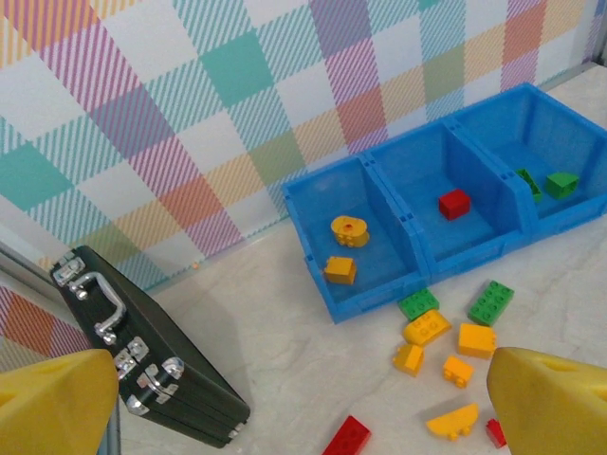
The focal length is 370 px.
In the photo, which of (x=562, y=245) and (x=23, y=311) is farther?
(x=23, y=311)

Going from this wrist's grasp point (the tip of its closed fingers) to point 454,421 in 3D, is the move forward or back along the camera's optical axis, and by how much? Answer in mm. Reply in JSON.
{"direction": "forward", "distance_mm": 333}

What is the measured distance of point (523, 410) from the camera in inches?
3.15

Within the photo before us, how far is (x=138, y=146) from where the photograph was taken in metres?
0.57

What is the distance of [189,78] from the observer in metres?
0.54

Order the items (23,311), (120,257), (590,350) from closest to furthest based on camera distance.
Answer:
(590,350) → (23,311) → (120,257)

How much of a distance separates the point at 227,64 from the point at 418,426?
555 mm

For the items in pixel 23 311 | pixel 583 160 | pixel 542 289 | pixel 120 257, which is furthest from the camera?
pixel 120 257

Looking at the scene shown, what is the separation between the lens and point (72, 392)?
0.08 m

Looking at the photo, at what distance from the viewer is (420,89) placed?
27.47 inches

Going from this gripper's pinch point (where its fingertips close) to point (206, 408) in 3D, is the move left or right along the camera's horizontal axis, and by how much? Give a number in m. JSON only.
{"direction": "left", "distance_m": 0.107}

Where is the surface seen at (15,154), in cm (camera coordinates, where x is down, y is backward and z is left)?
(-10.3, -51.4, 39.4)

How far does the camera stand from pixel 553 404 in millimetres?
71

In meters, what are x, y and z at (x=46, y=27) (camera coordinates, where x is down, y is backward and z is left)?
(-0.239, -0.439, 0.299)

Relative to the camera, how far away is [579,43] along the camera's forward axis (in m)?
0.77

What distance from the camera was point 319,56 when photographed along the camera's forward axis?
0.59 meters

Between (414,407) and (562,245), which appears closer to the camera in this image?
(414,407)

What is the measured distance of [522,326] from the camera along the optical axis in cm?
49.6

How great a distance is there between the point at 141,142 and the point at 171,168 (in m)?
0.06

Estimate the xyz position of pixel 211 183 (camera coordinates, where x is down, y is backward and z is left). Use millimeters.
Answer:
(-81, -662, 153)

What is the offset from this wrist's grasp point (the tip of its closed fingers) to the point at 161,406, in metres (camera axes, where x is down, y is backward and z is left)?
(0.144, -0.280, 0.138)

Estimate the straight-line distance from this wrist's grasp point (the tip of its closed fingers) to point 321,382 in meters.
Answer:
0.47

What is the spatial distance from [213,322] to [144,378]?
0.927 ft

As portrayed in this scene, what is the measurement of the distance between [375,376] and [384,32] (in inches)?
20.92

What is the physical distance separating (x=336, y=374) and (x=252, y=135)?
1.322 ft

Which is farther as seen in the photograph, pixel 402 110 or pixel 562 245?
pixel 402 110

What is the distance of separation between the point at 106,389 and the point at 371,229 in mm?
607
